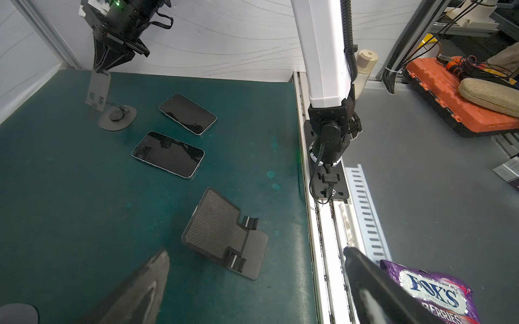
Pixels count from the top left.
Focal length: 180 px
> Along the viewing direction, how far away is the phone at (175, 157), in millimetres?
~393 millimetres.
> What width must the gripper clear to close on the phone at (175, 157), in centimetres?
~7.1 centimetres.
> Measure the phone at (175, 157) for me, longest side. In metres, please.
~0.149 metres.
